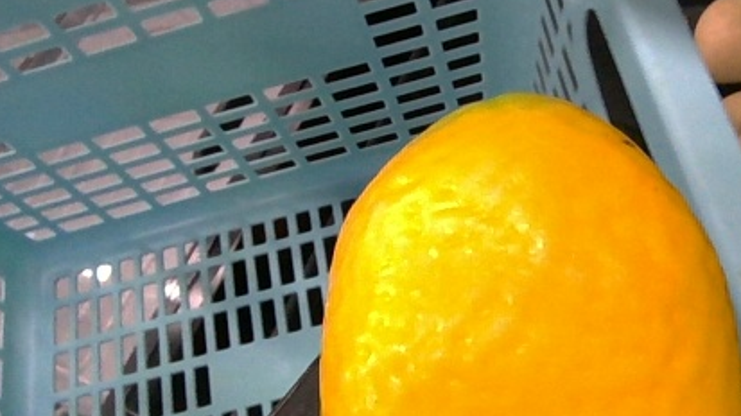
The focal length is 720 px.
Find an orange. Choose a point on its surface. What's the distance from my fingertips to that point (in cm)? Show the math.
Where the fingertips would meet: at (506, 364), depth: about 10.0 cm
Orange: at (531, 382), depth: about 6.5 cm
Forward = object depth - fingertip depth = 6.5 - 10.0 = -3.5 cm
Right of the fingertips: about 0.0 cm
Down from the fingertips: about -0.6 cm
Distance = sqrt(forward^2 + right^2 + down^2) = sqrt((-3.5)^2 + 0.0^2 + (-0.6)^2) = 3.6 cm
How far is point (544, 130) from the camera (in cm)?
7.4
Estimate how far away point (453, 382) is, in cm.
6.5
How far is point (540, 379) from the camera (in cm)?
6.5
